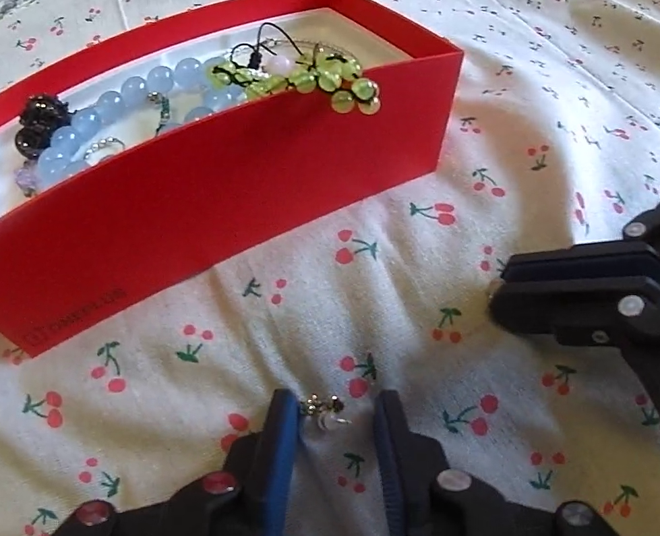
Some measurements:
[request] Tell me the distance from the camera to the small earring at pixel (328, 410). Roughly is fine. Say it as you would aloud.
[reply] Eleven centimetres.
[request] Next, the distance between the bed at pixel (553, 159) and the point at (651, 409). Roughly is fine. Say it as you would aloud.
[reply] Eleven centimetres.
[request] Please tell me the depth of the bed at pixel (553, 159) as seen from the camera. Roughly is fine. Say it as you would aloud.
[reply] Fifteen centimetres.
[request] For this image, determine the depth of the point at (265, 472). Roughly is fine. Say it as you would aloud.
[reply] Eight centimetres.
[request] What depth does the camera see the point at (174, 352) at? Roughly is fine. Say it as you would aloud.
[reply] Twelve centimetres.
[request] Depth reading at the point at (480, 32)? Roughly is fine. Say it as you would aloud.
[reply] Twenty-five centimetres.
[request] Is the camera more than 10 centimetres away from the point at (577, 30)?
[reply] Yes.
